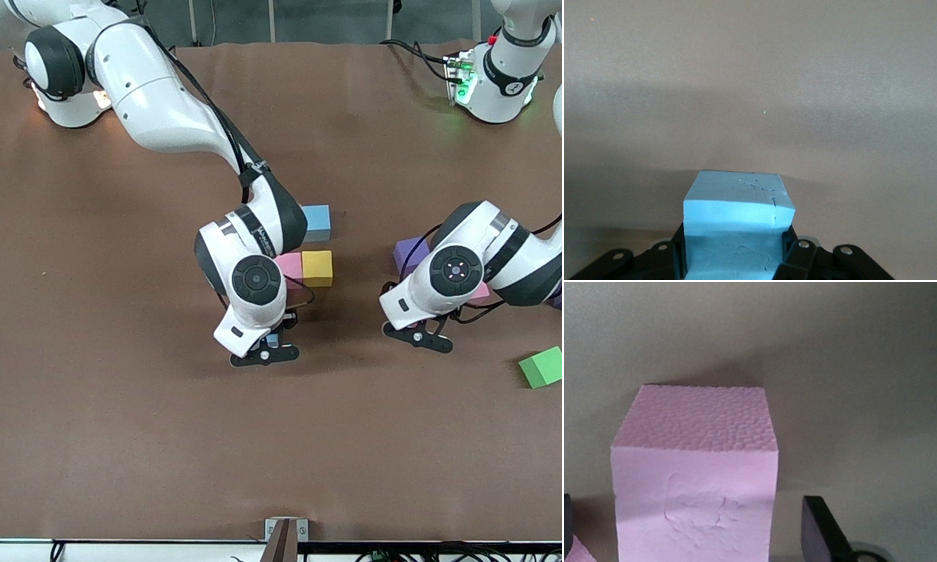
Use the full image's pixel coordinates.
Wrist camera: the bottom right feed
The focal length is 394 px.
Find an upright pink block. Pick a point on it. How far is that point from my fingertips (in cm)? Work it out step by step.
Where the fingertips would meet: at (686, 518), depth ≈ 16.4 cm
Upright pink block: at (695, 492), depth ≈ 14.4 cm
Ahead = object depth − fingertip depth = 14.4 − 16.4 = -2.0 cm
Right of the fingertips ≈ 0.4 cm
Down from the fingertips ≈ -1.7 cm
Straight-line distance = √(ahead² + right² + down²) = √((-2.0)² + 0.4² + (-1.7)²) = 2.7 cm
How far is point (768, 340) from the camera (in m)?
0.186
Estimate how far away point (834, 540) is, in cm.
11.8
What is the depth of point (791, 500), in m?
0.215
